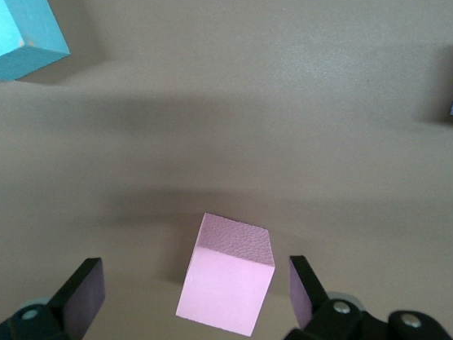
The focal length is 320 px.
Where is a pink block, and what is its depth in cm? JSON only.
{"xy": [230, 267], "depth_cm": 22.9}
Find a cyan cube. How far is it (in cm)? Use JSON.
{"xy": [8, 34], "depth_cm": 20.8}
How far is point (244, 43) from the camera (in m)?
0.256
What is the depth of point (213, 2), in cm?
25.2
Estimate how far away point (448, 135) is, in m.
0.259
